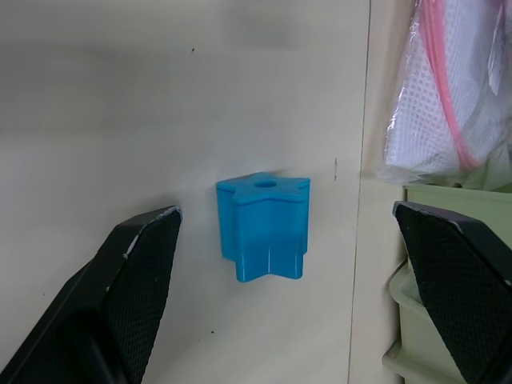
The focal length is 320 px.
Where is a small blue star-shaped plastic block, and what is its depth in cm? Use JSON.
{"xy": [266, 225], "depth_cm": 10.5}
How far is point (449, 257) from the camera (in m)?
0.073
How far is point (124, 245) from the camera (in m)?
0.068
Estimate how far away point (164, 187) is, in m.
0.101
